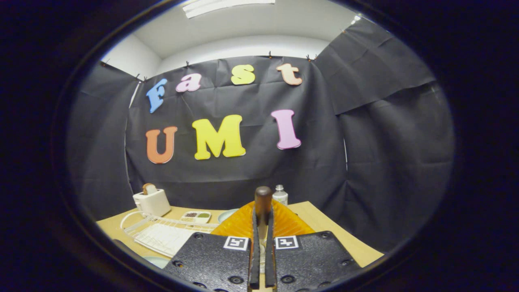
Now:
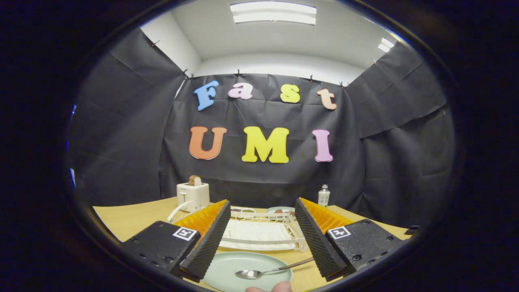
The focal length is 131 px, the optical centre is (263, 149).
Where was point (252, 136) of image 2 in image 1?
[201, 130]
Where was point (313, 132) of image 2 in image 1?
[272, 114]
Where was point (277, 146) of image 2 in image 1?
[229, 137]
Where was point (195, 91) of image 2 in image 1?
[147, 94]
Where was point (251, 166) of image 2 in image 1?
[207, 164]
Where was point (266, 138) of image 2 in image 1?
[216, 129]
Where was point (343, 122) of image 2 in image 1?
[312, 97]
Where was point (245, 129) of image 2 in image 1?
[194, 124]
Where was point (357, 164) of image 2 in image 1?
[334, 147]
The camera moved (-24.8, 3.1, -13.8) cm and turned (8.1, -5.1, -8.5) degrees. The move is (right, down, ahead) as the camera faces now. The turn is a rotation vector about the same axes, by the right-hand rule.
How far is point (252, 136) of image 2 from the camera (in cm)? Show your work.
Match in image 1: (201, 130)
Lens distortion: too large to triangulate
Estimated depth ≈ 101.9 cm
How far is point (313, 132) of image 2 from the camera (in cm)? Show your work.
Match in image 1: (272, 114)
Lens distortion: too large to triangulate
Estimated depth ≈ 104.4 cm
